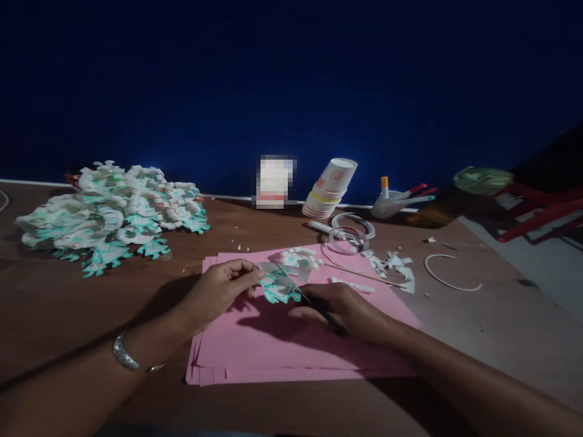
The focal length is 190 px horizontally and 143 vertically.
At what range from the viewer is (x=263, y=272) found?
267mm

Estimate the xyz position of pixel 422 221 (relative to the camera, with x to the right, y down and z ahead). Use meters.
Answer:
(0.321, 0.012, 0.567)

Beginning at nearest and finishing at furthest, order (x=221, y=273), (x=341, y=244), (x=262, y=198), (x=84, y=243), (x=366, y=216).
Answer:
(x=221, y=273) → (x=84, y=243) → (x=341, y=244) → (x=262, y=198) → (x=366, y=216)

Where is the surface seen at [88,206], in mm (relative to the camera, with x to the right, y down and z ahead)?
(-337, -27, 265)

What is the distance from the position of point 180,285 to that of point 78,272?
0.585ft

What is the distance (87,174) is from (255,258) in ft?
1.161

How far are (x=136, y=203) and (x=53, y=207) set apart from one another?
0.434 ft

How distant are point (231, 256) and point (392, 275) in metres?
0.305

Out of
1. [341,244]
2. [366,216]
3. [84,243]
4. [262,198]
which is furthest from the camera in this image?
[366,216]

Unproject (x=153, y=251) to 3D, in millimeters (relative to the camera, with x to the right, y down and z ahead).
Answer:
(-257, 82, 318)

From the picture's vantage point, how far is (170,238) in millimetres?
358

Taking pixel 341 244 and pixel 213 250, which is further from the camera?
pixel 341 244

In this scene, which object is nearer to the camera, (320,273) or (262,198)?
(320,273)

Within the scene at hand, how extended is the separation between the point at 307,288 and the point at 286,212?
273mm

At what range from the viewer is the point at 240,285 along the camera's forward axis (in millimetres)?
227

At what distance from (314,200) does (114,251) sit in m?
0.428

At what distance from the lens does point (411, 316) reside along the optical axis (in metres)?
0.349

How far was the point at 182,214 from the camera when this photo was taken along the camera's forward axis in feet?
1.235

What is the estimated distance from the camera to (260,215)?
468mm

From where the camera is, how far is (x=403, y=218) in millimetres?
574

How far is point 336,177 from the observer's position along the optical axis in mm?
405

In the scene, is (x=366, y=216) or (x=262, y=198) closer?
(x=262, y=198)

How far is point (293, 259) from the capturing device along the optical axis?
0.376m
